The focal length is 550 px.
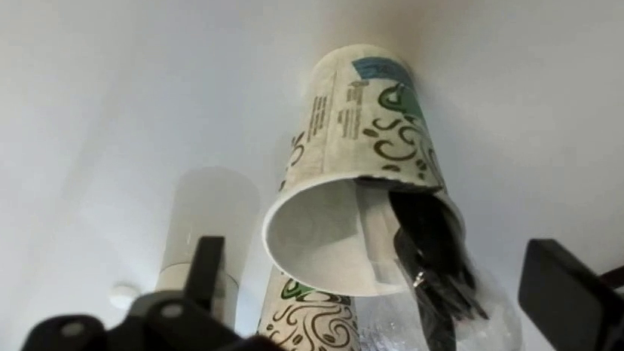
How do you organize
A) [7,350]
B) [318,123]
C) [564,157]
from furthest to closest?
[7,350]
[564,157]
[318,123]

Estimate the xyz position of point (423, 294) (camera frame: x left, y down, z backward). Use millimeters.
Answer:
(-43, 46, -217)

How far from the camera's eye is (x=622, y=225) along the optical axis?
0.40 m

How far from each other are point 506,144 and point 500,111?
1.06 inches

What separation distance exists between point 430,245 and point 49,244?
0.35 meters

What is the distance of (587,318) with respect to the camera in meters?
0.13

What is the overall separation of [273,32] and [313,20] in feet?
0.07

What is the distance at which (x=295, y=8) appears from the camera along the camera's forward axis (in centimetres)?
29.0

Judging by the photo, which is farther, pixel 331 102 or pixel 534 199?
pixel 534 199

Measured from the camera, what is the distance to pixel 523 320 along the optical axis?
1.598 ft

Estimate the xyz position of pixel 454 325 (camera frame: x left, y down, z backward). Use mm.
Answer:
(-54, 58, -217)

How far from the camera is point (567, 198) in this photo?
383 mm

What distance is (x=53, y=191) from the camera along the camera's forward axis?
0.40 m

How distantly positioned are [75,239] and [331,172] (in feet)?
1.00

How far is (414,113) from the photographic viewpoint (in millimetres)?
266

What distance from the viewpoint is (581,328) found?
0.14 metres

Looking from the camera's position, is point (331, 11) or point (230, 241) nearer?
point (331, 11)

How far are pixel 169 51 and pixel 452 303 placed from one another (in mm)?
203

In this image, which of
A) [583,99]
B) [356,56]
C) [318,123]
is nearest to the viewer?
[318,123]

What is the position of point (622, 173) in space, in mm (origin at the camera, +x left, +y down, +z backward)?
(-193, -1, -364)

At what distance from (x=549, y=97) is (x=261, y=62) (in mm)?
162

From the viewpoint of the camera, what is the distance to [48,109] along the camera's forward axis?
34.3 centimetres

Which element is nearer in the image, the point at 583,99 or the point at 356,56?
the point at 356,56
